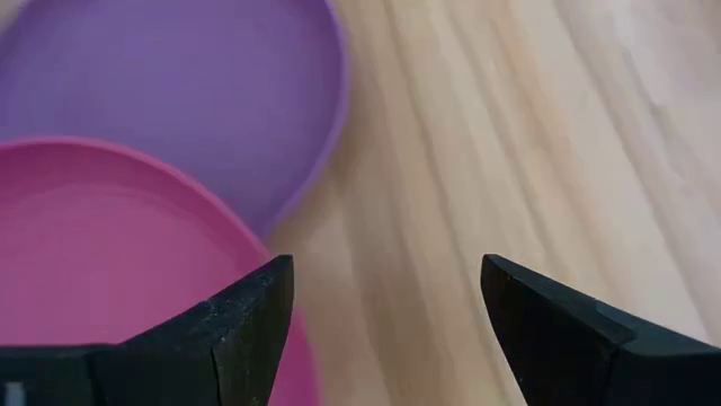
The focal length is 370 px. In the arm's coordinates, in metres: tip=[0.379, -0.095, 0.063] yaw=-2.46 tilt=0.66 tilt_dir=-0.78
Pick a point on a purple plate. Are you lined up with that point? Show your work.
Purple plate: pixel (198, 80)
Where the gripper would land if it went straight down: (392, 285)
Offset right in the picture ≈ -0.106 m
Offset up in the picture ≈ 0.113 m
Picture right, in the arm's axes = (cos(yaw), sin(yaw)) = (cos(-2.46), sin(-2.46)) = (-0.777, -0.630)
Picture up, in the arm's axes = (-sin(yaw), cos(yaw)) = (0.630, -0.777)
Move = offset right × picture right + offset up × picture up = -0.106 × (-0.777, -0.630) + 0.113 × (0.630, -0.777) = (0.154, -0.021) m
Target = tip + move = (0.379, -0.095) + (0.154, -0.021) = (0.533, -0.116) m
Length of the move = √(0.154² + (-0.021)²) = 0.155 m
Lined up (within 0.02 m)? 0.155 ≥ 0.02, so no
